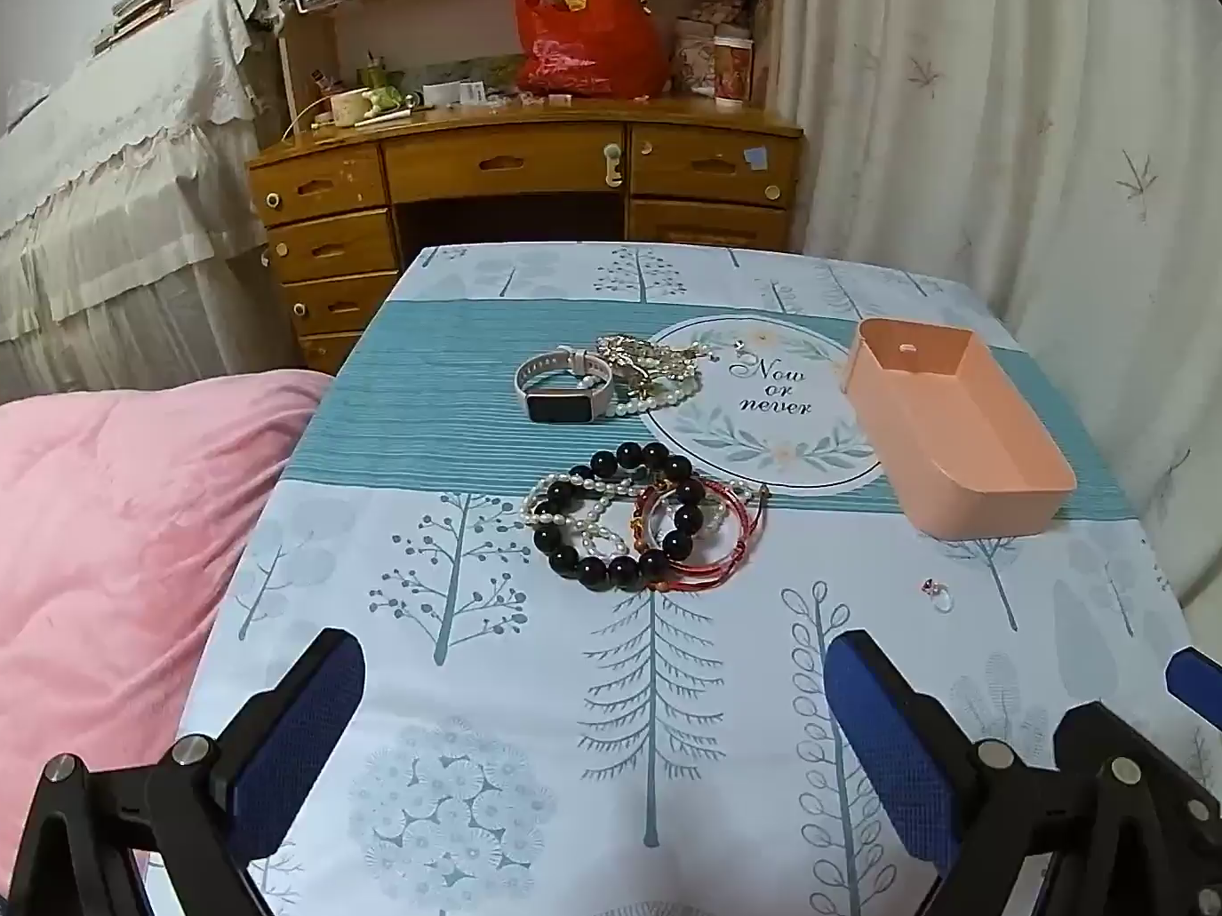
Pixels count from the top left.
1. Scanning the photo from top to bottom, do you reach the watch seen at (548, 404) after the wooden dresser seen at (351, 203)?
yes
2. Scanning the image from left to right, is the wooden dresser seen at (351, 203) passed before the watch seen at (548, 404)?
yes
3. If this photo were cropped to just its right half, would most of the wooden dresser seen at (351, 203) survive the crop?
no
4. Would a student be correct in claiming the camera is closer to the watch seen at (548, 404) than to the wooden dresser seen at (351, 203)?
yes
